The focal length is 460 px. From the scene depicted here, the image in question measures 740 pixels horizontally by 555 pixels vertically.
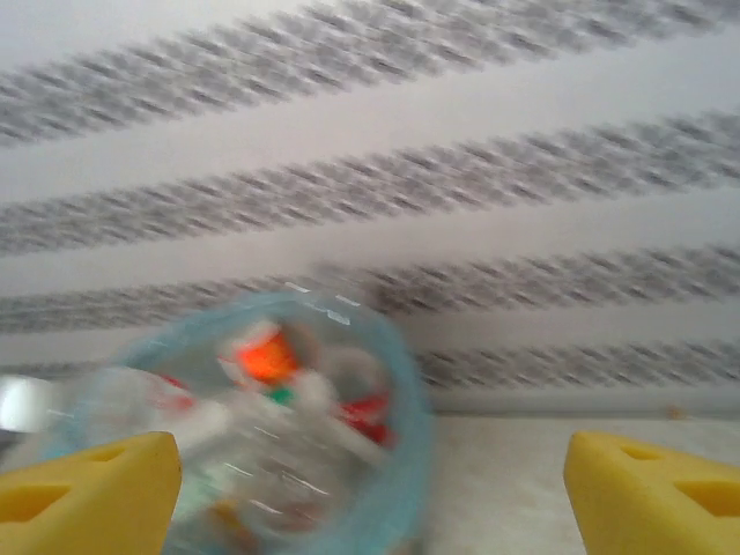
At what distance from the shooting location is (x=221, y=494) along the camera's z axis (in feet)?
0.987

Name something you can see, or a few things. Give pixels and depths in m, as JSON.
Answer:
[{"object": "bin", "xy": [411, 393], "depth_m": 0.313}]

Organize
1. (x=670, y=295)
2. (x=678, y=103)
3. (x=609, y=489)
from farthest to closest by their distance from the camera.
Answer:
(x=670, y=295) → (x=678, y=103) → (x=609, y=489)

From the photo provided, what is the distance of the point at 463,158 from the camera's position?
1.444 feet

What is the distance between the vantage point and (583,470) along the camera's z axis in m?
0.087

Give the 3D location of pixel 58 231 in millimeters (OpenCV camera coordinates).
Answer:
(-394, -64, 569)

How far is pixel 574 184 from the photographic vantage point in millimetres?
437

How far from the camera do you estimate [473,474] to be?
0.553 meters

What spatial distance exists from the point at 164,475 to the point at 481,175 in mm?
414

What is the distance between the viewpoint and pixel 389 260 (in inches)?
20.51

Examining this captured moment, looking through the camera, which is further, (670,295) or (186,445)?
(670,295)

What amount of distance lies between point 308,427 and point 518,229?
0.955 ft

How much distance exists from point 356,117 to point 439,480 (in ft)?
1.408

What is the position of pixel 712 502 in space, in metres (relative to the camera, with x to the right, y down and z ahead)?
(0.054, 0.035, 0.071)

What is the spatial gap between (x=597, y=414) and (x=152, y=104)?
64.2 centimetres

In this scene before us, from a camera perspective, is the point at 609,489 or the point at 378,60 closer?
the point at 609,489

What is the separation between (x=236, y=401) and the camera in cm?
36.1

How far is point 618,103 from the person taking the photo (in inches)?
15.34
